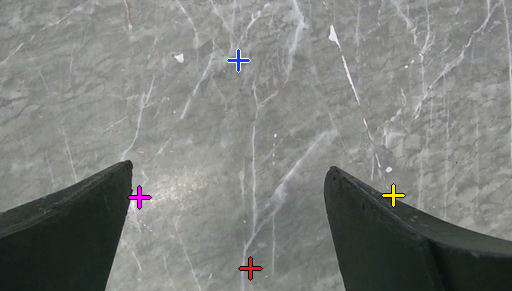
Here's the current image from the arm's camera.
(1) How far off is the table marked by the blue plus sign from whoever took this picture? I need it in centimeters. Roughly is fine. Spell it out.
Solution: Thirty-seven centimetres.
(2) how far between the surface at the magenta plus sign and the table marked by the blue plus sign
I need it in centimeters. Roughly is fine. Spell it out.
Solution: Eighteen centimetres.
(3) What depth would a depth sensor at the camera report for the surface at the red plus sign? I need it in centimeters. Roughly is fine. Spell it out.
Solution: Thirty-four centimetres.
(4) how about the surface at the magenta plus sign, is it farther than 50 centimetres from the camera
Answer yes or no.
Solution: No.
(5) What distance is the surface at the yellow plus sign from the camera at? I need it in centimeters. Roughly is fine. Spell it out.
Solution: Thirty-six centimetres.
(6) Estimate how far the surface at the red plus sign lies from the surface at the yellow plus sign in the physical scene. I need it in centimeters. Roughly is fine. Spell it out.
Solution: Seventeen centimetres.
